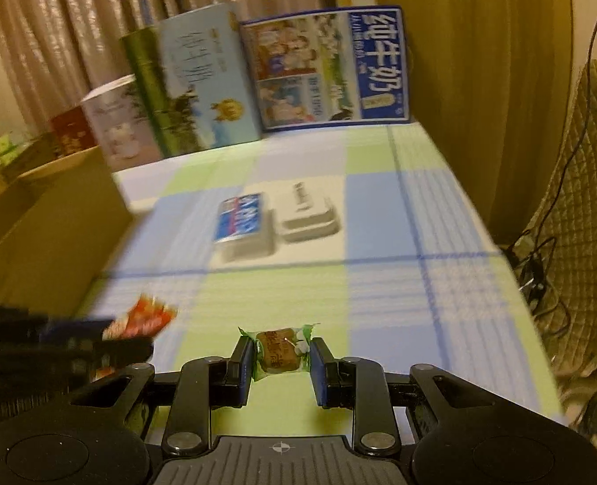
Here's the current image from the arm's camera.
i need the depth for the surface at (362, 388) Roughly 7.8 centimeters.
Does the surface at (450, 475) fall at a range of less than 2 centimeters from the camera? No.
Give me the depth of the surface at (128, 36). Roughly 44.8 centimeters.
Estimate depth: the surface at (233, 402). Roughly 9.1 centimeters.
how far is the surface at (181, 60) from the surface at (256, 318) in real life Roughly 46.9 centimeters.
